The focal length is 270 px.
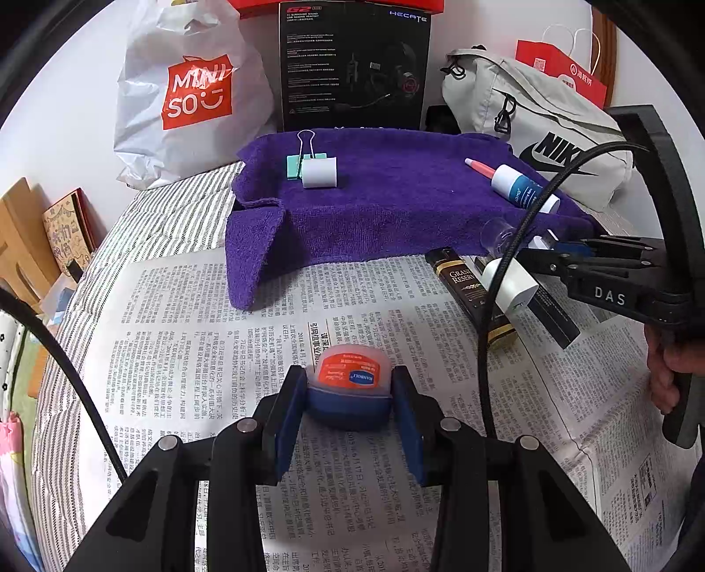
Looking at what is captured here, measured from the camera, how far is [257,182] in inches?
7.75

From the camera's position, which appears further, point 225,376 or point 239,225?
point 239,225

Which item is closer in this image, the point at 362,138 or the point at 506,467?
the point at 506,467

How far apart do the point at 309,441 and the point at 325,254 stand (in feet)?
0.366

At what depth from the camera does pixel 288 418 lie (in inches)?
3.24

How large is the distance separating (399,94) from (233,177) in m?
0.262

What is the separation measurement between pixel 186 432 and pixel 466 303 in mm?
164

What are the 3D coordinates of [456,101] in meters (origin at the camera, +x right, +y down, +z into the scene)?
(0.176, -0.333, 0.320)

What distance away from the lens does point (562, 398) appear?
111mm

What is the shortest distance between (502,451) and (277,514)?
3.41 inches

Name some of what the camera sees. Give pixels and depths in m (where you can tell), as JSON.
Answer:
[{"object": "black headset box", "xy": [353, 66]}, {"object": "small jar", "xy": [350, 379], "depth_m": 0.106}, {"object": "white Miniso bag", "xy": [190, 88]}, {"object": "newspaper", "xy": [185, 335], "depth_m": 0.135}, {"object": "red bag", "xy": [560, 71]}]

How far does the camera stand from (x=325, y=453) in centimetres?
10.1

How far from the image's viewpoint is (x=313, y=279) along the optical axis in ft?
0.545

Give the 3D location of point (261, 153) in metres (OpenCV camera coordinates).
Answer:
(-0.088, -0.155, 0.233)

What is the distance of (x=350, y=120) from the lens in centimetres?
32.6

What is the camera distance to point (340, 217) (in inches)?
6.04

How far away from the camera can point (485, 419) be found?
10.9cm

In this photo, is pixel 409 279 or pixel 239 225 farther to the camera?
pixel 409 279
